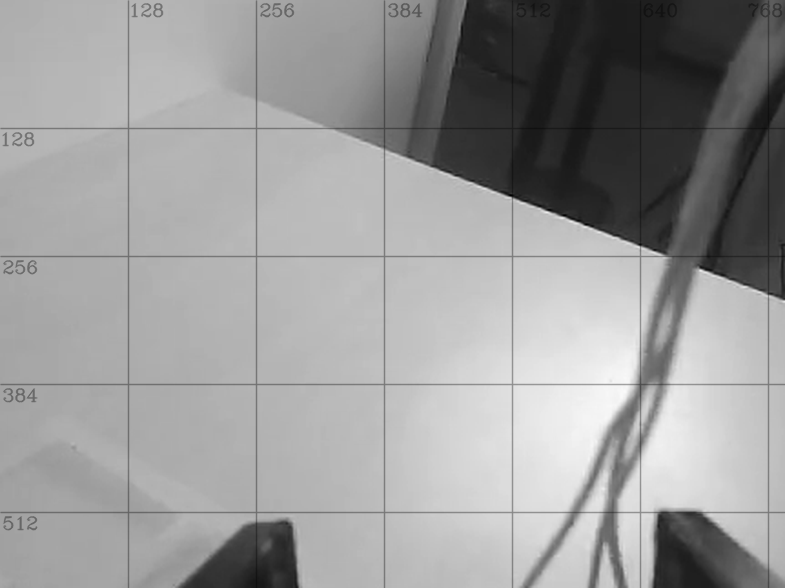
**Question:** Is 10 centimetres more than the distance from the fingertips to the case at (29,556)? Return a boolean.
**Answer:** False

